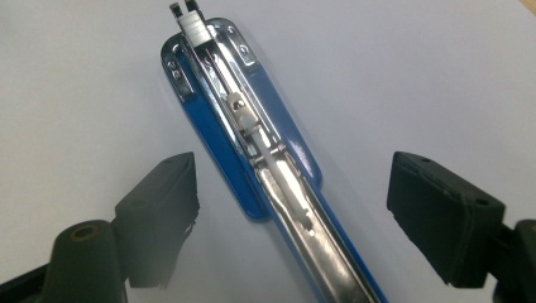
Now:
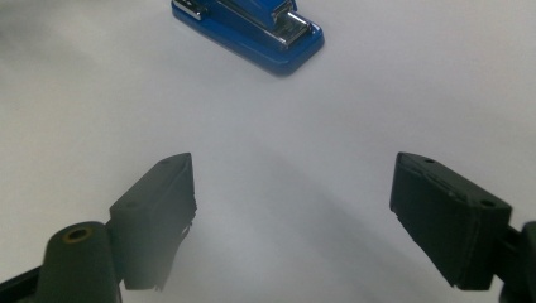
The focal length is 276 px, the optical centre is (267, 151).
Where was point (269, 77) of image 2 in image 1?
[241, 219]
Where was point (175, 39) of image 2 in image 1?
[153, 112]
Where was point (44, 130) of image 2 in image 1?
out of view
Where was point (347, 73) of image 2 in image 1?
hidden
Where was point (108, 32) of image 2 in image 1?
[83, 69]
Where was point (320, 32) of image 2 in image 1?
[320, 181]
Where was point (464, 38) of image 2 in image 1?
hidden
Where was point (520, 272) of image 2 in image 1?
on the gripper
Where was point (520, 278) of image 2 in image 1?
on the gripper
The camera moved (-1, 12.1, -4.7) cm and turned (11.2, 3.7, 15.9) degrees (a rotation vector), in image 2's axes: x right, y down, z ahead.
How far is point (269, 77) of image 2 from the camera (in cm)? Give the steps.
In image 1: (241, 219)
Lens distortion: small
With the camera's turn undone = (241, 219) rotated by (-11.2, -3.7, -15.9) degrees = (250, 288)
Shift in y = 288 - 77 = 211 px
Pixels from centre = 288 - 151 = 137 px
Depth = (focal length * move down - pixels from centre * move ahead) / shift = (276 * 12.1 - 137 * (-4.7)) / 211 = (3339.6 - (-643.9)) / 211 = 3983.5 / 211 = 18.9 cm
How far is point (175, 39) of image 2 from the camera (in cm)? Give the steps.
In image 1: (153, 112)
Lens distortion: small
With the camera's turn undone = (153, 112) rotated by (-11.2, -3.7, -15.9) degrees = (132, 201)
Shift in y = 201 - 39 = 162 px
Pixels from centre = 201 - 151 = 50 px
Depth = (focal length * move down - pixels from centre * move ahead) / shift = (276 * 12.1 - 50 * (-4.7)) / 162 = (3339.6 - (-235)) / 162 = 3574.6 / 162 = 22.1 cm
